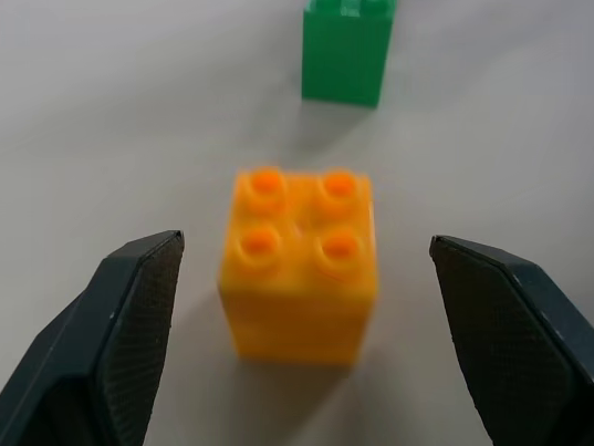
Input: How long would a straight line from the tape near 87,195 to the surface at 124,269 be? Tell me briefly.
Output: I can't spot any tape.
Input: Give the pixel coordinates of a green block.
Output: 348,33
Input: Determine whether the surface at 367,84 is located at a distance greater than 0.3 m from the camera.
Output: no
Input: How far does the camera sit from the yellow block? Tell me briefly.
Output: I'd say 0.085 m.
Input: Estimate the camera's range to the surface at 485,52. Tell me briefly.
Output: That's 0.183 m.
